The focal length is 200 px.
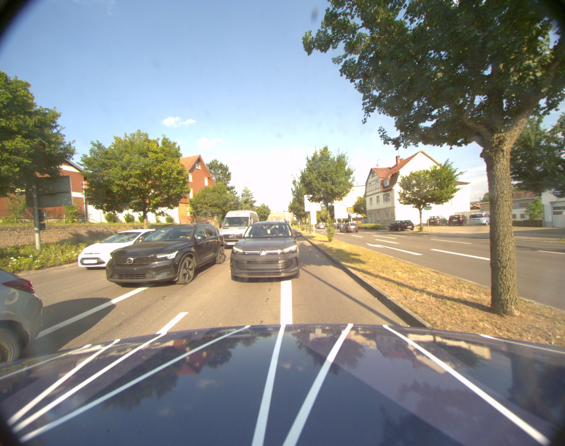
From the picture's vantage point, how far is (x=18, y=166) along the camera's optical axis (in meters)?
6.93

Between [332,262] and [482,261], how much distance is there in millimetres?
5560

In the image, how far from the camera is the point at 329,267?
23.9 ft

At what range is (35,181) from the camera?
8517mm

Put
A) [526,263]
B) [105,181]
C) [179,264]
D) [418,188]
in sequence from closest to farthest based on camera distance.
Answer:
[179,264] → [526,263] → [105,181] → [418,188]

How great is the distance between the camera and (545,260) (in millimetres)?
7141

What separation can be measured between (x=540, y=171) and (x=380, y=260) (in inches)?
502

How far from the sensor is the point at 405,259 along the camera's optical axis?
810 centimetres

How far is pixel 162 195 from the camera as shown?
16016 mm

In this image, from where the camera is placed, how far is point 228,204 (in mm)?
25702

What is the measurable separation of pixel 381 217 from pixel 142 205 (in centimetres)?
3682

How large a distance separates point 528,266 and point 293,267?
786 cm

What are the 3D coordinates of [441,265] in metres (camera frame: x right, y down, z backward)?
(5.57, 1.40, -6.98)

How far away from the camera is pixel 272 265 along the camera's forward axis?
462 cm

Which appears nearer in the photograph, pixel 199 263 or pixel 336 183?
pixel 199 263

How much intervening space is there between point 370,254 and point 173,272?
7.77m

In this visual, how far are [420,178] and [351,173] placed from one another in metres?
12.8

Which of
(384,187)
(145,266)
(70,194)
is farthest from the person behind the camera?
(384,187)

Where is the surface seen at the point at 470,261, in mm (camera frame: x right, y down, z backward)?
(7032, 1356, -7457)

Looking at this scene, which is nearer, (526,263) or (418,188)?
(526,263)

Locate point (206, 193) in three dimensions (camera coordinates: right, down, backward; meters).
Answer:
(-9.54, -3.99, -24.65)

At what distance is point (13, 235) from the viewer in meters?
14.0

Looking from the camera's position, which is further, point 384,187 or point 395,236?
point 384,187
